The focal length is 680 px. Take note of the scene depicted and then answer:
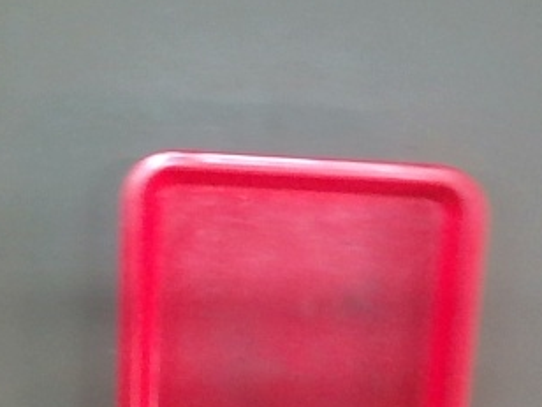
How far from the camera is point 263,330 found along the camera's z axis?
1.736 ft

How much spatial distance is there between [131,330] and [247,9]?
25.2cm

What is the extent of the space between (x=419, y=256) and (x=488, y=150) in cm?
9.5

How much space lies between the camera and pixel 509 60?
0.527 m

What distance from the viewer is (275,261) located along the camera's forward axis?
20.79 inches

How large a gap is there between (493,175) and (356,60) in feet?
0.446

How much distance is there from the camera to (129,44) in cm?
52.3

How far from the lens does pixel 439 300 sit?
528 mm

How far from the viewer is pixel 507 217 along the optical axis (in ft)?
1.738

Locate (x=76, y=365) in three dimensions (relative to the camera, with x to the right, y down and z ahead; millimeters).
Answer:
(-155, 129, 529)

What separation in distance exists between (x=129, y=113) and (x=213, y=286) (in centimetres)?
14.5

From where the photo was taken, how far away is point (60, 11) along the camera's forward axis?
0.521 metres

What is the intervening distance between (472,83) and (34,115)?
1.084ft

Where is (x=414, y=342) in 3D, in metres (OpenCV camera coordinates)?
(0.113, 0.110, 0.531)

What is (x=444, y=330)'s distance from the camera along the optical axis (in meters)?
0.518

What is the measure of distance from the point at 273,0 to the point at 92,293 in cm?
26.0

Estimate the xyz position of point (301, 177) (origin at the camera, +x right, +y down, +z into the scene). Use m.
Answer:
(0.023, -0.018, 0.513)

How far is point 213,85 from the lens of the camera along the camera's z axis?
0.524 m
